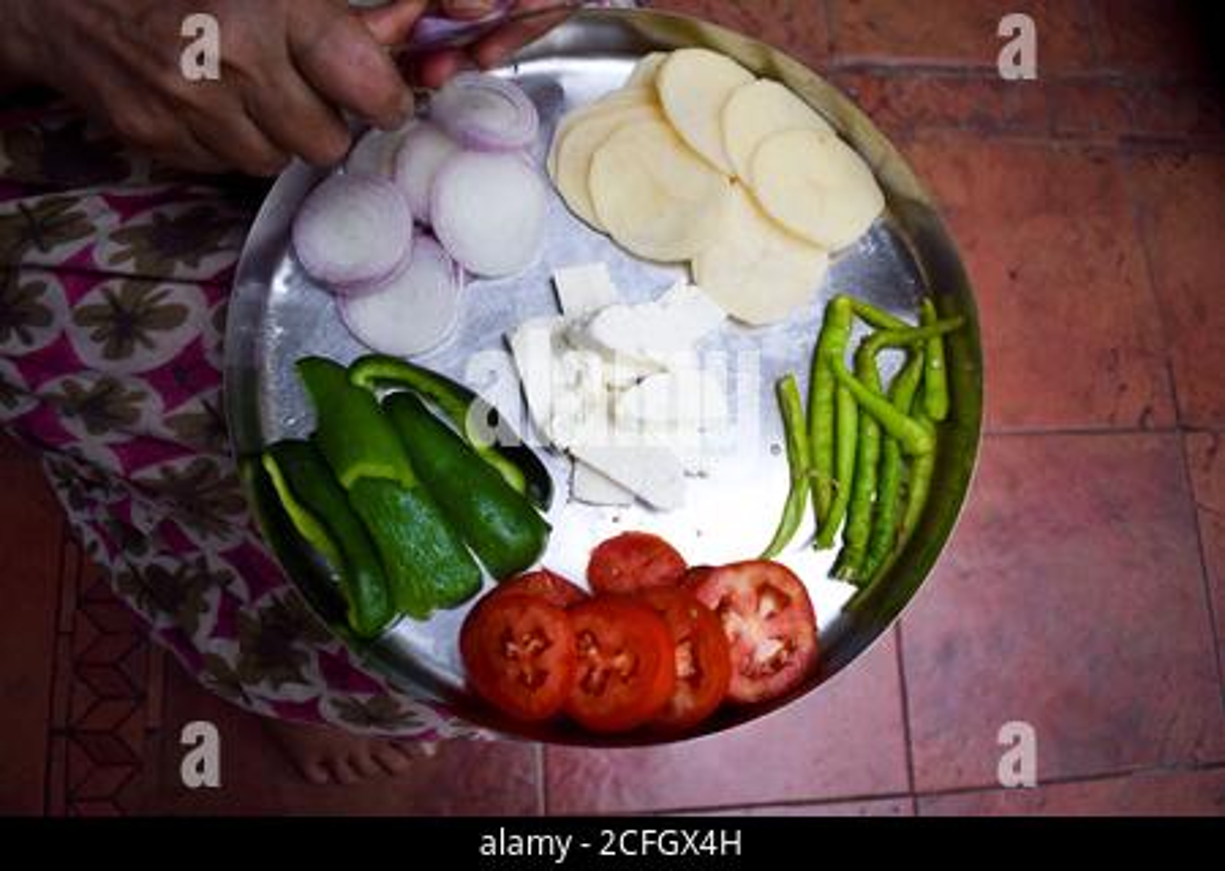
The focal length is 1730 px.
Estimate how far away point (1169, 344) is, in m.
1.087
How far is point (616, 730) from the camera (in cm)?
73.5
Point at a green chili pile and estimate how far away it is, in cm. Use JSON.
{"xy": [864, 436], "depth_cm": 79.6}
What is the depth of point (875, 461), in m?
0.799
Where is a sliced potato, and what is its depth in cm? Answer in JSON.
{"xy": [657, 194], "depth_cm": 79.8}
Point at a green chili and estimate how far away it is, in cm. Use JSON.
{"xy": [861, 477], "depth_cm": 79.3}
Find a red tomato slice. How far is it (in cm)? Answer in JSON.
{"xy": [692, 657], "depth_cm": 73.6}
